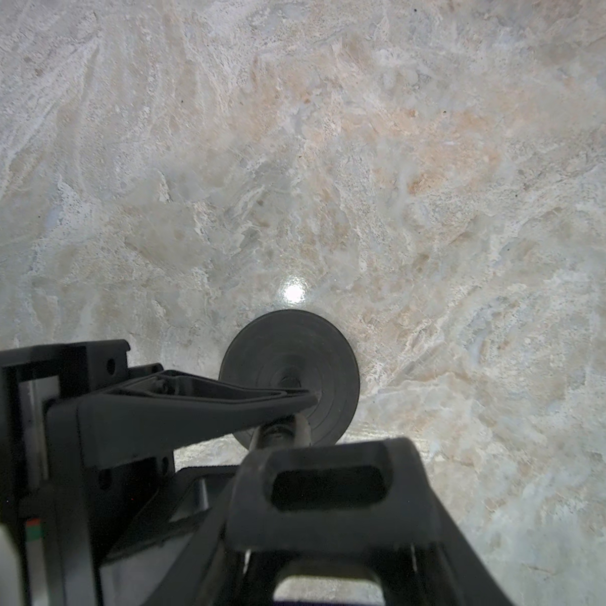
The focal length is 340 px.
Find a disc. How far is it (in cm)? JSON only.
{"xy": [291, 350], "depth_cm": 28.5}
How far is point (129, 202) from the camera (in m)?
0.283
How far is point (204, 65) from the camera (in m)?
0.297
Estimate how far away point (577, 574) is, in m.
0.294
